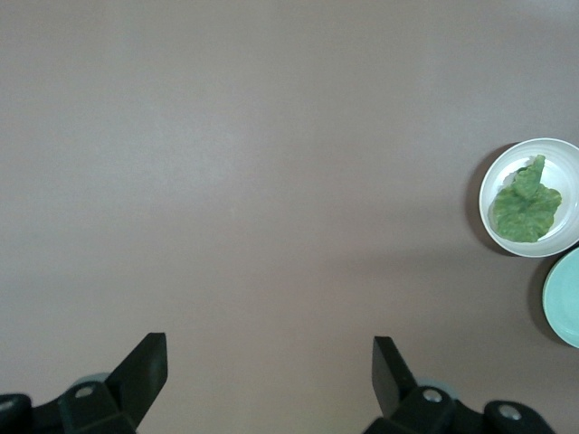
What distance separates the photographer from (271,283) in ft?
2.072

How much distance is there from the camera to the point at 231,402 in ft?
2.170

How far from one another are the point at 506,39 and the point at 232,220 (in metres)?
0.550

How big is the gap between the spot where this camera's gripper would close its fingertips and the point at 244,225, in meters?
0.465

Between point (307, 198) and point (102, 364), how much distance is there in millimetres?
498

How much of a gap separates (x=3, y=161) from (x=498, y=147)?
0.865 meters

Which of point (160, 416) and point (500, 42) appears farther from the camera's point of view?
point (160, 416)

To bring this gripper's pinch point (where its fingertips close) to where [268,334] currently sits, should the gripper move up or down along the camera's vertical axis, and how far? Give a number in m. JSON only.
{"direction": "down", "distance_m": 0.146}

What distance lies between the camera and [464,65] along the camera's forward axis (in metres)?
0.580

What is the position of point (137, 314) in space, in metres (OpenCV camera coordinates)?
(-0.287, 0.173, 0.645)

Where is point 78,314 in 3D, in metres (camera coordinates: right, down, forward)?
(-0.399, 0.174, 0.648)

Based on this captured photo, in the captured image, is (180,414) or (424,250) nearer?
(424,250)

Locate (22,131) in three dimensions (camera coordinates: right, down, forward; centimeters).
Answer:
(-47.5, -15.7, 61.0)

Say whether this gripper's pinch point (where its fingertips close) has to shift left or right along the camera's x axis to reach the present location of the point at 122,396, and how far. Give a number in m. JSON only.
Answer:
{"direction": "left", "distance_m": 0.046}

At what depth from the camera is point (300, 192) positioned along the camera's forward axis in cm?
61.2

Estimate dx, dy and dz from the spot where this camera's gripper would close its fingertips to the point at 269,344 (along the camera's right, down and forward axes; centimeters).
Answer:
(-3.2, 16.5, 48.1)

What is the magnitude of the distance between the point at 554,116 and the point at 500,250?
242mm

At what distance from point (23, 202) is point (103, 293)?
21.6 centimetres

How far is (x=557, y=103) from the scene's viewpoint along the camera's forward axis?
584 mm

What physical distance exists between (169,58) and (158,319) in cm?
46.3

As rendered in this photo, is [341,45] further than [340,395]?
No

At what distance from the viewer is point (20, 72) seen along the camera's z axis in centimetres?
59.8

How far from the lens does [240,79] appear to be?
59.2 centimetres

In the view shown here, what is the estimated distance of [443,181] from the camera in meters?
0.604

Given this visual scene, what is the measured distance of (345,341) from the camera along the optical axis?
0.641m
